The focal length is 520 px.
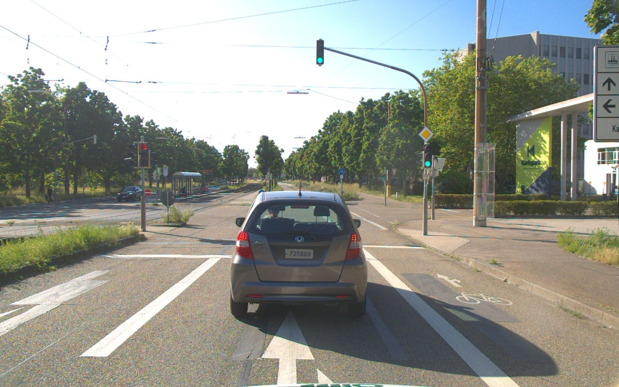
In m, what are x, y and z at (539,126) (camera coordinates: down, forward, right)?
(-5.78, 49.71, 21.52)

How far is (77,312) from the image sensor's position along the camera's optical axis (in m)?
6.53

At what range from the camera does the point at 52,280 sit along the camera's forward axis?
886cm

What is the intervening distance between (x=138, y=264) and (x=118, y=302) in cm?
378

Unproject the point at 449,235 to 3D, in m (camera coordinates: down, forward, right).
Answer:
(1.52, 18.21, 4.73)

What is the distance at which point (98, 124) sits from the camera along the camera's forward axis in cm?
6580

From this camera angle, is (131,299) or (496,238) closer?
(131,299)

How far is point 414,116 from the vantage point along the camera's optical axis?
179ft

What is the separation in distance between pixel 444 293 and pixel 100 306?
16.4 ft

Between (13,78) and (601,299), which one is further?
(13,78)

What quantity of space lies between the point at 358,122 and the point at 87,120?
37205mm

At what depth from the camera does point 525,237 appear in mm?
17233

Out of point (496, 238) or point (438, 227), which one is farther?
point (438, 227)

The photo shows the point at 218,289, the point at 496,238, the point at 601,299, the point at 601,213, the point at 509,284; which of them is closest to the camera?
the point at 601,299

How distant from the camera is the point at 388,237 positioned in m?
18.1

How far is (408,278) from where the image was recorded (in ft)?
30.9

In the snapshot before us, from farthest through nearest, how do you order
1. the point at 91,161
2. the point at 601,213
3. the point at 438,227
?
the point at 91,161, the point at 601,213, the point at 438,227

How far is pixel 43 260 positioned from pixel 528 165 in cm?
4918

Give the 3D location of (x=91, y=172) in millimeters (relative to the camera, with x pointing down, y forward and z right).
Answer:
(-2421, 74483, -31978)

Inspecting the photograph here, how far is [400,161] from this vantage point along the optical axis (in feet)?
177

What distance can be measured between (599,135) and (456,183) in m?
40.0

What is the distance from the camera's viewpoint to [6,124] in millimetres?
45979

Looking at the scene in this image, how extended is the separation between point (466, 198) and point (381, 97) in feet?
88.6
